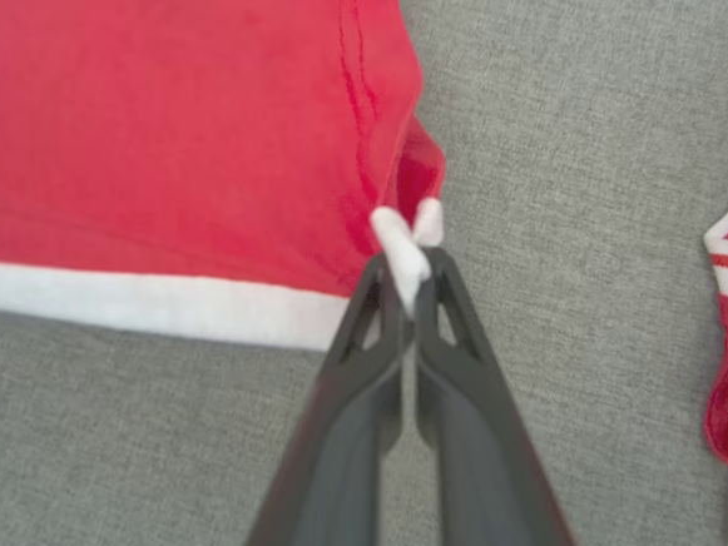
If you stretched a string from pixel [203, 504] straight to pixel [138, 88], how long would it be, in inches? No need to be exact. 5
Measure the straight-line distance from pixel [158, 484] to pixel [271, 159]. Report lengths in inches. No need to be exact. 4
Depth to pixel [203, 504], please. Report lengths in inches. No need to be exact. 7
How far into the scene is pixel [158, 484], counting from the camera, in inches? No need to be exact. 7
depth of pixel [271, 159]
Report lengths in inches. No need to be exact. 7
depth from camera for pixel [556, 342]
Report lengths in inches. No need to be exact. 7
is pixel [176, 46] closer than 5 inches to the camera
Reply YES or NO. NO
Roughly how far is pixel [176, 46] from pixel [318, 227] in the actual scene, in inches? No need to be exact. 3
